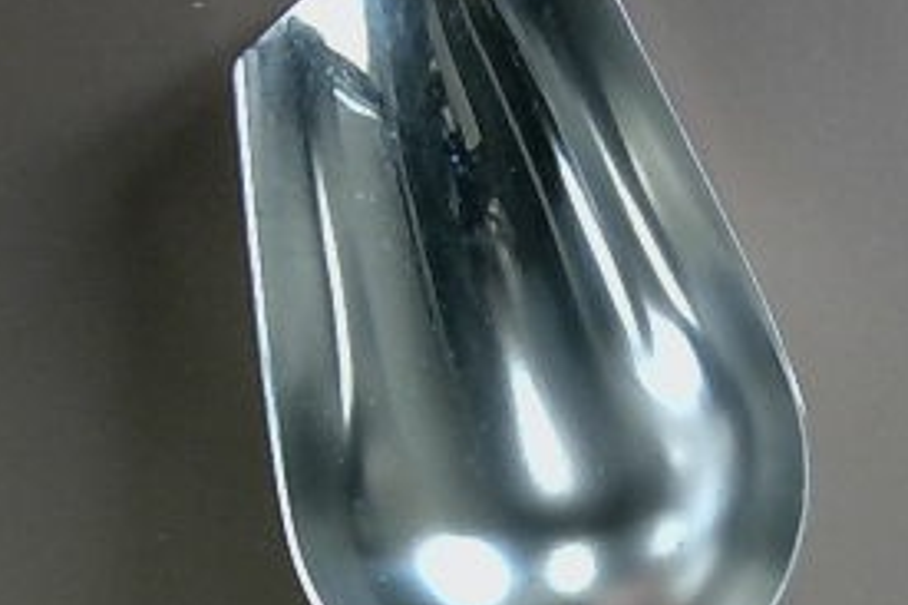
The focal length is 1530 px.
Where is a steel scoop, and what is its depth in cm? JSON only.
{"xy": [536, 424], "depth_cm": 29.4}
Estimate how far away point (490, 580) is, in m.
0.299
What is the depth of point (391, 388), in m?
0.286
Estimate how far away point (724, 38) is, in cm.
29.8
